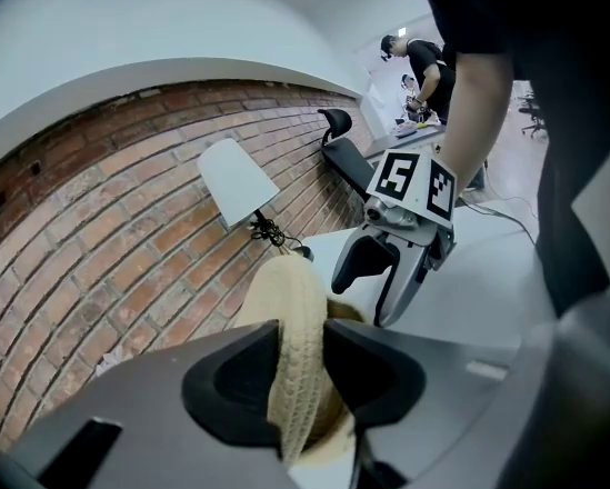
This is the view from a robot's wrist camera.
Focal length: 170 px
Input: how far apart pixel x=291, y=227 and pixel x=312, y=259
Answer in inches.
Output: 8.1 inches
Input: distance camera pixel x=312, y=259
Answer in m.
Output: 0.488 metres
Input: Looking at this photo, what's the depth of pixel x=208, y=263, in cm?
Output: 39.7 centimetres
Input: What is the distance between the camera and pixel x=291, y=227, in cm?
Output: 64.4 centimetres
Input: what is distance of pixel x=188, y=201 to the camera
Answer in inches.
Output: 14.7 inches
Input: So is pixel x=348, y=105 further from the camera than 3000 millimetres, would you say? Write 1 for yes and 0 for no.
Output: 0
